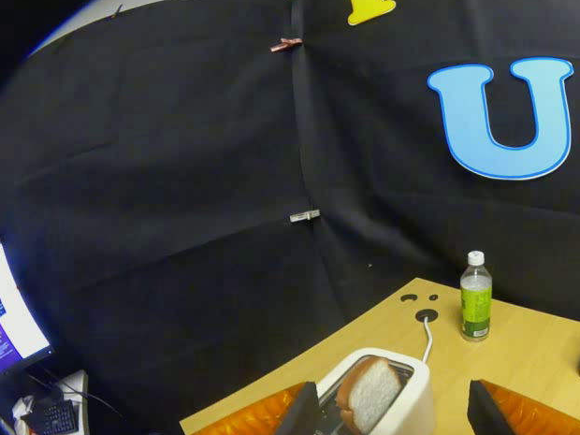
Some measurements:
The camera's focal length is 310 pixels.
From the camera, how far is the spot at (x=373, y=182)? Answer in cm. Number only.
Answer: 89
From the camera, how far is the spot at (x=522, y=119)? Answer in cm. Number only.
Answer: 46
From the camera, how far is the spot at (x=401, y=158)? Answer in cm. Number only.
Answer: 77
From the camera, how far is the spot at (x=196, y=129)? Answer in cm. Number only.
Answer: 88
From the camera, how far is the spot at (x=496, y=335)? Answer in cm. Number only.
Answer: 46
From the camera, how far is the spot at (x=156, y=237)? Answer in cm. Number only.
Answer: 82
